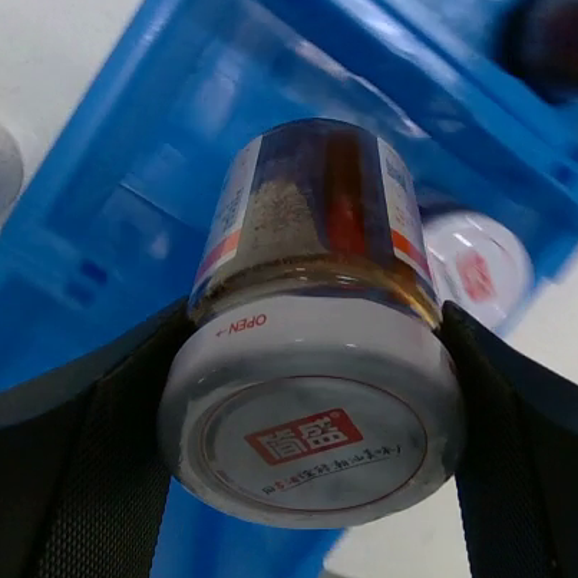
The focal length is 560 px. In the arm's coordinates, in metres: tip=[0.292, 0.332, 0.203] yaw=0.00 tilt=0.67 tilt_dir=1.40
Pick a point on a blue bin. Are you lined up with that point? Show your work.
Blue bin: pixel (270, 25)
Going straight down, the gripper lands at: (318, 312)
Offset right in the picture: about -0.010 m
Offset up in the picture: about 0.098 m
Picture right, in the arm's axes = (cos(yaw), sin(yaw)) = (cos(0.00), sin(0.00)) = (1.000, 0.000)
Picture up, in the arm's axes = (-sin(yaw), cos(yaw)) = (0.000, 1.000)
Move = offset right * picture right + offset up * picture up = -0.010 * (1.000, 0.000) + 0.098 * (0.000, 1.000) = (-0.010, 0.098) m
Target = tip + move = (0.292, 0.332) + (-0.010, 0.098) = (0.282, 0.430) m
Length of the move = sqrt((-0.010)^2 + 0.098^2) = 0.099 m
Lined up (within 0.02 m)? 0.099 >= 0.02, so no
